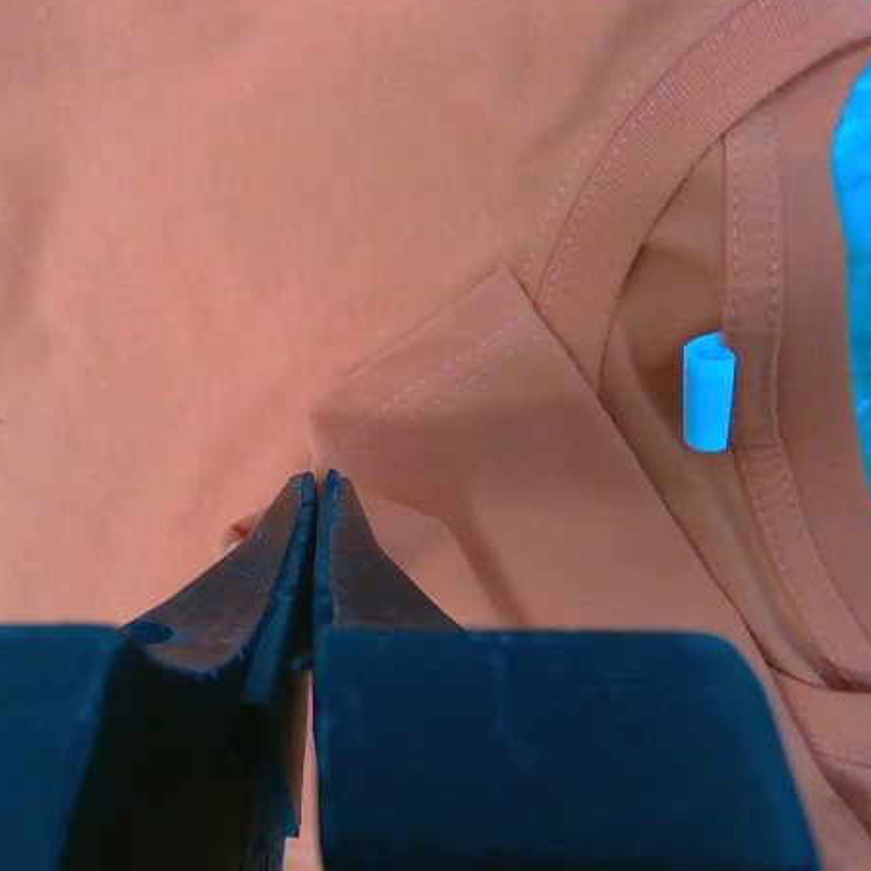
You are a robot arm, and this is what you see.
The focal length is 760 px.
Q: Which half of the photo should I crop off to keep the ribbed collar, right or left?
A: Left.
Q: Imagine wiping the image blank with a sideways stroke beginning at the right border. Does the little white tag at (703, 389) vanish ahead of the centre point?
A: Yes.
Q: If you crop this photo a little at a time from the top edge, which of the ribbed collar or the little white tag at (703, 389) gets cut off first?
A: The ribbed collar.
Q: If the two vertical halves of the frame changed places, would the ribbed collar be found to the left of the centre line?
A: Yes.
